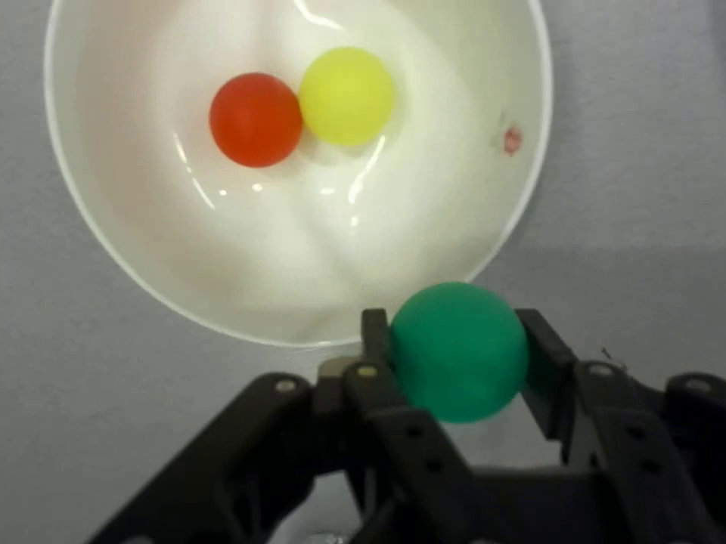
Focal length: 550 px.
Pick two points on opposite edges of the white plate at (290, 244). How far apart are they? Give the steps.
Physical size ≈ 17.3 cm
Opposite edges: (63, 172), (538, 172)
Size in pixels = 538 − 63 = 475 px
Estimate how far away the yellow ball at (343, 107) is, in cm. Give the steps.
Physical size ≈ 3.8 cm
Opposite edges: (333, 142), (361, 49)
Size in pixels = √((361 − 333)² + (142 − 49)²) = 97 px
Depth = focal length × physical size ÷ size in pixels = 550 × 3.8 ÷ 97 = 21.5 cm
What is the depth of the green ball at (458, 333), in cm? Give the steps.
Physical size ≈ 3.8 cm
Opposite edges: (454, 283), (466, 421)
Size in pixels = √((466 − 454)² + (421 − 283)²) = 139 px
Depth = focal length × physical size ÷ size in pixels = 550 × 3.8 ÷ 139 = 15.0 cm
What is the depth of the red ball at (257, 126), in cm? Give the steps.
Physical size ≈ 3.8 cm
Opposite edges: (244, 74), (267, 165)
Size in pixels = √((267 − 244)² + (165 − 74)²) = 94 px
Depth = focal length × physical size ÷ size in pixels = 550 × 3.8 ÷ 94 = 22.2 cm
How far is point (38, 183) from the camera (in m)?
0.290
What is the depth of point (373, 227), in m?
0.264
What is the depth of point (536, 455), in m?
0.322
